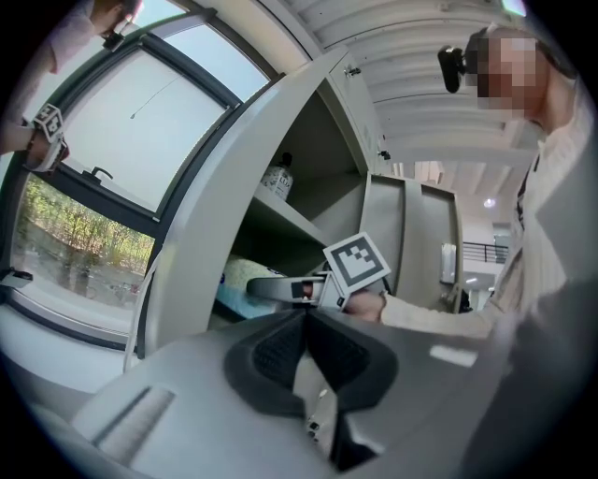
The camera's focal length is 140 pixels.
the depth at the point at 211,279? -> The camera sees the point at 211,279 at a depth of 7.4 cm.
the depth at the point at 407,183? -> The camera sees the point at 407,183 at a depth of 28.8 cm.
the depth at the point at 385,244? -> The camera sees the point at 385,244 at a depth of 27.6 cm.
